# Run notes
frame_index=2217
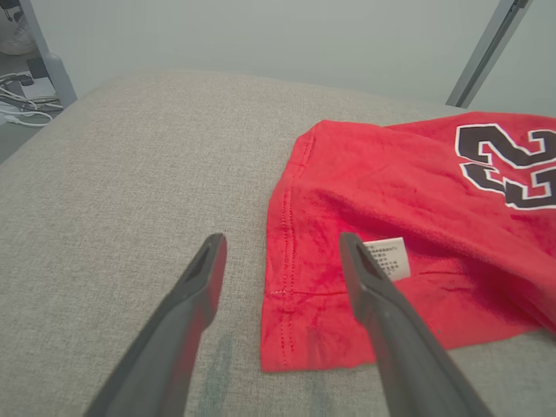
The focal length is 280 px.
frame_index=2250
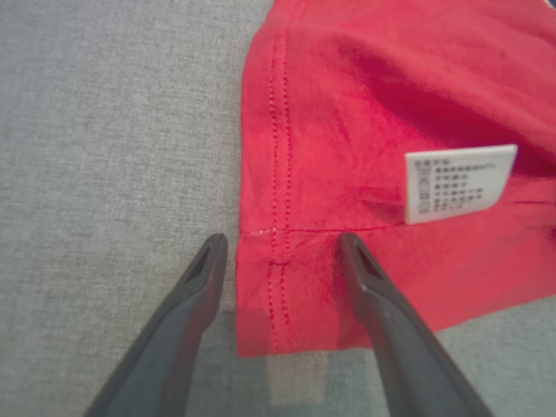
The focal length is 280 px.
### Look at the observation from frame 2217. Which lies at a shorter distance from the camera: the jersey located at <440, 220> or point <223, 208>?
the jersey located at <440, 220>

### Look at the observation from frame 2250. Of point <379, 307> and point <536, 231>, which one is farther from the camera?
point <536, 231>

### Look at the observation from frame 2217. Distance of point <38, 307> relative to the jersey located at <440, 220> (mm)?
241 mm

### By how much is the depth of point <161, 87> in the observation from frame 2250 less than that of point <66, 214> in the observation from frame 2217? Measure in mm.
86 mm

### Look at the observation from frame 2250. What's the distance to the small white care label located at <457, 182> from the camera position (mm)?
79 mm

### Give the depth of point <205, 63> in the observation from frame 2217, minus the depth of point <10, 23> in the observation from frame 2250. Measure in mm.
544 mm

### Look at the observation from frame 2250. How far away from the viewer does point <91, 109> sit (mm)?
112 mm

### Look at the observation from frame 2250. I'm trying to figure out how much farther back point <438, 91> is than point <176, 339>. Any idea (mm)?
30 mm

